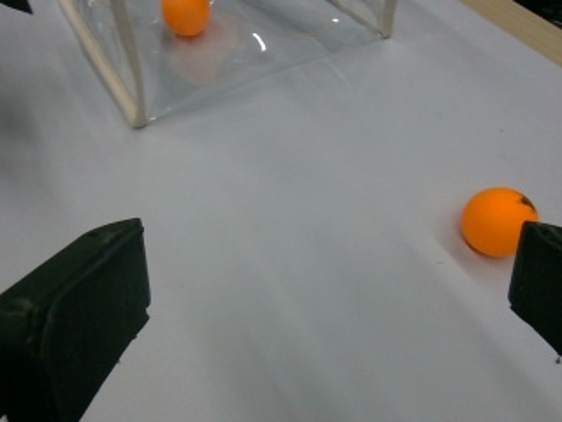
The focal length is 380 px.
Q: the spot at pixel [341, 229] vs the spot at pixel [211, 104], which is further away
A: The spot at pixel [211, 104].
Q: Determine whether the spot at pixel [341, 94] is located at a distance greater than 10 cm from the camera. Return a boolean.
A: True
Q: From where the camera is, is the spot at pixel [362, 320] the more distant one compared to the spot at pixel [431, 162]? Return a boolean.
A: False
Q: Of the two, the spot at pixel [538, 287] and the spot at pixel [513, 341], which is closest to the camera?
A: The spot at pixel [538, 287].
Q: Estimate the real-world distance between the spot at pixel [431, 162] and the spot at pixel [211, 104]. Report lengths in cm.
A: 16.6 cm.
